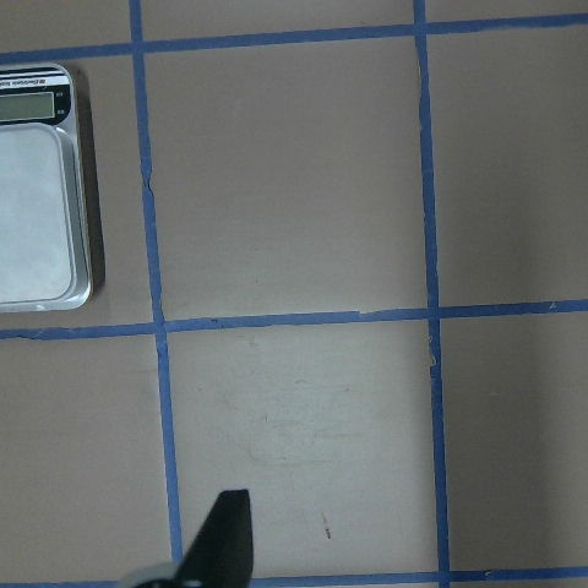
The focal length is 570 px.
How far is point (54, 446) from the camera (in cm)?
51.4
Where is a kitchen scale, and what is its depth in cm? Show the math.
Position in the image: (30, 196)
Edge pixels: (42, 66), (42, 310)
Size in the image = 310 - 66 = 244 px
Real size ≈ 20.1 cm
Depth = focal length * real size / size in the image = 570 * 20.1 / 244 = 47.0 cm
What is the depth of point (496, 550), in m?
0.510
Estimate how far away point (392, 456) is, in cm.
50.6
